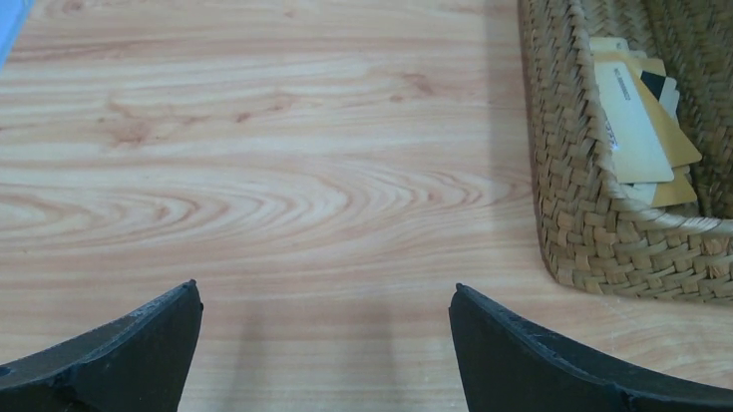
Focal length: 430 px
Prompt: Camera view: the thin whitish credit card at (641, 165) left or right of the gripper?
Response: right

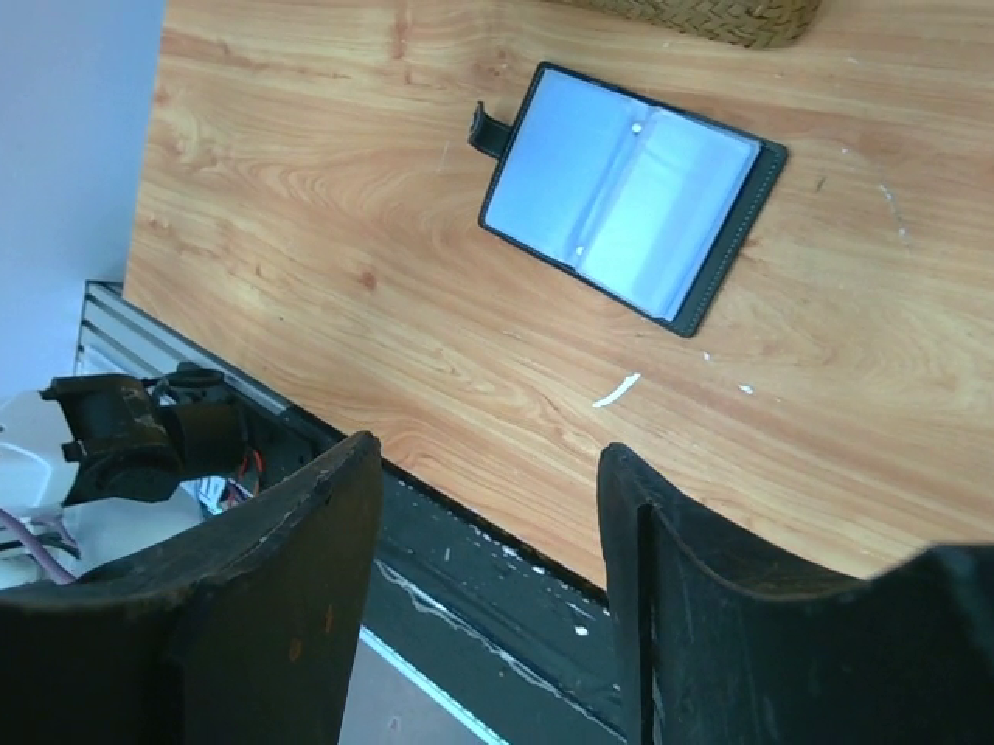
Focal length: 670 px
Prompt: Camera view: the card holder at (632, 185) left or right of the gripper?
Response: right

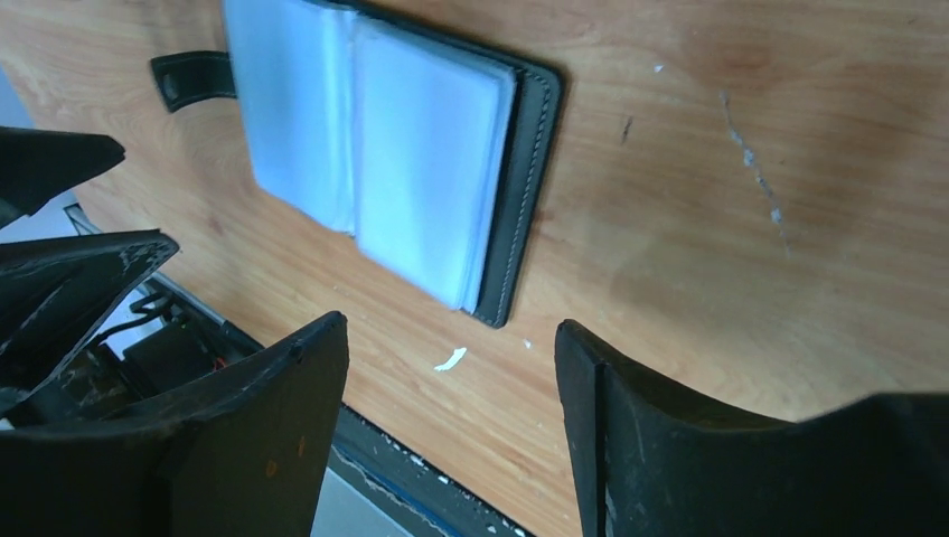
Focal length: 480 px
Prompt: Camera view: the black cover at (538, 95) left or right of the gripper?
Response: right

